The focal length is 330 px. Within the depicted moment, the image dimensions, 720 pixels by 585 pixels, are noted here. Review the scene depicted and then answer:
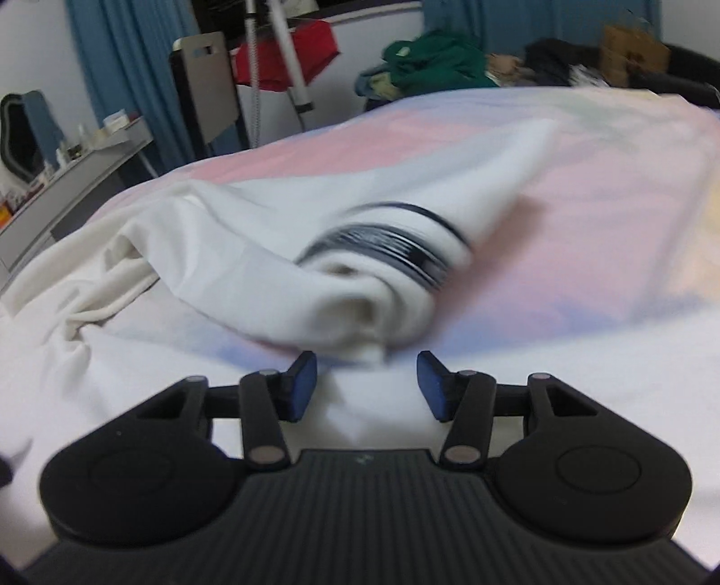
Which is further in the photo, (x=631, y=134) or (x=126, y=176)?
(x=126, y=176)

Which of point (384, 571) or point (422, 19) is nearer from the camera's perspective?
point (384, 571)

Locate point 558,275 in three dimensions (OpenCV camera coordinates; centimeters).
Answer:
(13.2, -0.6, 20.5)

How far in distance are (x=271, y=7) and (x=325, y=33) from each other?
12.84 inches

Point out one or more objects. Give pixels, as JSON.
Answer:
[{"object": "striped cuff", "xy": [396, 256]}]

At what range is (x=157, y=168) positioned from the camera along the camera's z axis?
1.792 metres

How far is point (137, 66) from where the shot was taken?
133.5cm

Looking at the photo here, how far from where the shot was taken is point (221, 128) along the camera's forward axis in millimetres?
1073

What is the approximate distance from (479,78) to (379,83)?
1.417 ft

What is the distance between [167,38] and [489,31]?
171.3cm

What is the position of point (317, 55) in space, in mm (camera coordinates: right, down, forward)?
(-197, -910, 1091)

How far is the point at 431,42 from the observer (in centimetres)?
107.5

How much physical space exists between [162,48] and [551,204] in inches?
83.02

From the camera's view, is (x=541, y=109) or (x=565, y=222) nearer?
(x=565, y=222)

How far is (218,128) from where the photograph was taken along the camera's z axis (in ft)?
3.442

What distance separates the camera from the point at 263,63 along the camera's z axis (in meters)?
1.065

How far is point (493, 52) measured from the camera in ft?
4.021

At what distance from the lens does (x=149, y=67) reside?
136.7cm
